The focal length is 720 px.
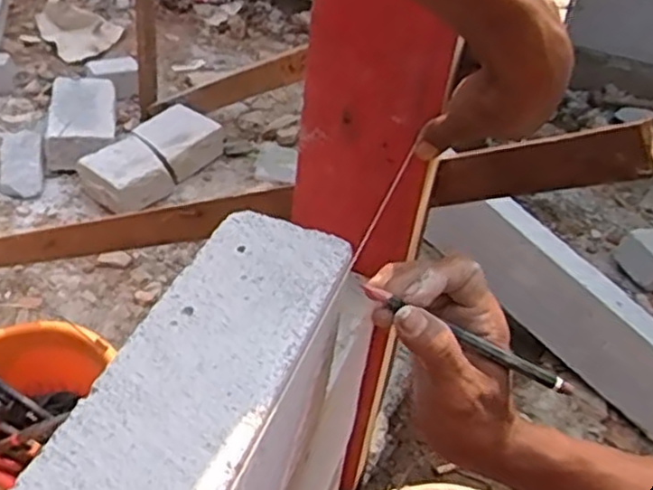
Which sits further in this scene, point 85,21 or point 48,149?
point 85,21

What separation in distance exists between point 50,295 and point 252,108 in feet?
2.273

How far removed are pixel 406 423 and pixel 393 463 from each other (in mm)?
73

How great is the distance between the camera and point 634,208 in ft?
5.236

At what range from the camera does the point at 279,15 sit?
7.033ft

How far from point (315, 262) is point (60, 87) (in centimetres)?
136.4

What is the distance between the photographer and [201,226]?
2.491 feet

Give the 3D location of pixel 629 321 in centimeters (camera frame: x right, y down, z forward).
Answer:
(45.5, 11.5, 108.7)

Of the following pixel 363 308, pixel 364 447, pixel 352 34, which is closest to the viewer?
pixel 352 34

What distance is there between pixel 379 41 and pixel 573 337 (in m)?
0.806

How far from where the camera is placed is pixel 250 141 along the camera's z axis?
1.553m

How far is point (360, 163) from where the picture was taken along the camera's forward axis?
0.538 m

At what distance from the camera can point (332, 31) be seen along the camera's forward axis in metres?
0.479

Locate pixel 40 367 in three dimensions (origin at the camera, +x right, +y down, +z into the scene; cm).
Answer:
(-37.5, 16.0, 94.1)

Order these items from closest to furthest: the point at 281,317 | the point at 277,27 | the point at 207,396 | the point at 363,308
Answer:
the point at 207,396 → the point at 281,317 → the point at 363,308 → the point at 277,27

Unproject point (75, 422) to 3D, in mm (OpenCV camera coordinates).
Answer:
(-102, 72, 293)

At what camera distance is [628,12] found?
1.882 metres

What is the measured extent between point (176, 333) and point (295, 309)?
58mm

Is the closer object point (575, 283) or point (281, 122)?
point (575, 283)

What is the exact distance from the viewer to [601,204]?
1.589m

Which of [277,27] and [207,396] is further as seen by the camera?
[277,27]

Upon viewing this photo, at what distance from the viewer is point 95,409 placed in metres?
0.298

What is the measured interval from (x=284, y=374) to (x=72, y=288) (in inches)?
37.75
